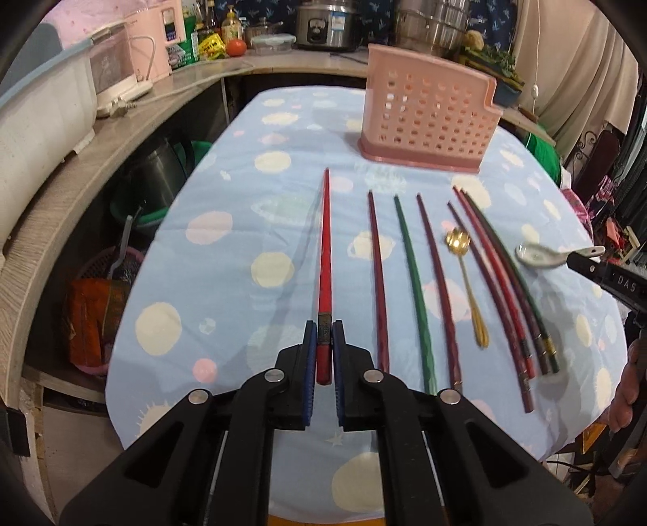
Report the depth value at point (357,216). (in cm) ~23.8 cm
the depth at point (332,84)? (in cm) ~54.3 cm
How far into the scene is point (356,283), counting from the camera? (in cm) ~19.6 cm
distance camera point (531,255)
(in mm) ~221 mm
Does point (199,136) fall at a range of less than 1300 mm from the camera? Yes
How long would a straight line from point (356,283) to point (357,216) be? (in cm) ~7.4 cm
